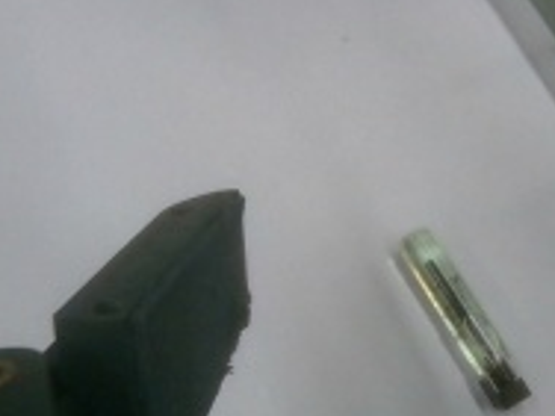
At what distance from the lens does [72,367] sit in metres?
0.069

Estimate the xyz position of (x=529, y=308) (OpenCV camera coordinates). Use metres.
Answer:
(0.070, 0.028, 0.170)

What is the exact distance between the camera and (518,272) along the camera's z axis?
0.574 ft

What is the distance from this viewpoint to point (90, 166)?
0.634 ft

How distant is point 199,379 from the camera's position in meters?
0.083

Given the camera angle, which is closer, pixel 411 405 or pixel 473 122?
pixel 411 405

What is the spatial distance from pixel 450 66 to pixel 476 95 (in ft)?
0.047

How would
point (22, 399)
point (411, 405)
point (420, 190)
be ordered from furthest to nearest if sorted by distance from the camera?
point (420, 190)
point (411, 405)
point (22, 399)

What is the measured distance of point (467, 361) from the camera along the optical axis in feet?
0.527

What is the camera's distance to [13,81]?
207mm

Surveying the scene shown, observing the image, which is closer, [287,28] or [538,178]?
[538,178]

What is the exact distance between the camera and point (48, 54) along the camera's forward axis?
212 millimetres

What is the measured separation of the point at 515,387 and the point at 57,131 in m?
0.145

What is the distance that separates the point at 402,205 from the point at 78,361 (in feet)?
0.427

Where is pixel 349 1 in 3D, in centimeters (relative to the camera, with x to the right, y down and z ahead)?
(2.6, -7.2, 22.2)

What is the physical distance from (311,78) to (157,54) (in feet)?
0.158

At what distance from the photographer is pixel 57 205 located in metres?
0.188

